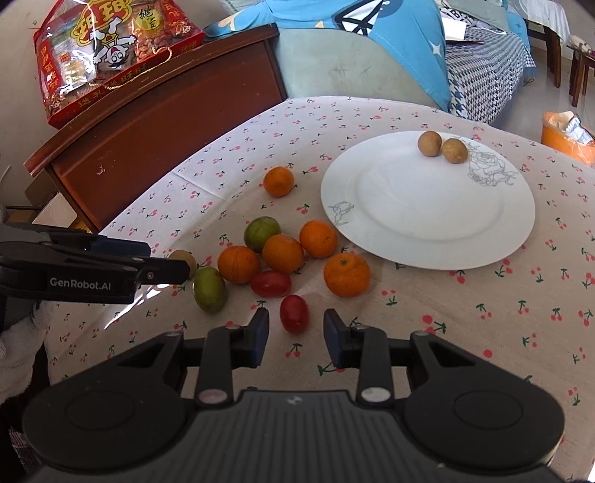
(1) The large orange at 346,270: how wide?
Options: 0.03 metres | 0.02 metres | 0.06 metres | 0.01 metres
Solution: 0.03 metres
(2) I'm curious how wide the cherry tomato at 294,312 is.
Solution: 0.02 metres
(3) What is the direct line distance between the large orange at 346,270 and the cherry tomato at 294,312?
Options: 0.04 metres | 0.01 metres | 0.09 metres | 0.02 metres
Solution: 0.04 metres
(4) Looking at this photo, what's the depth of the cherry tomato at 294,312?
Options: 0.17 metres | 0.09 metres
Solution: 0.17 metres
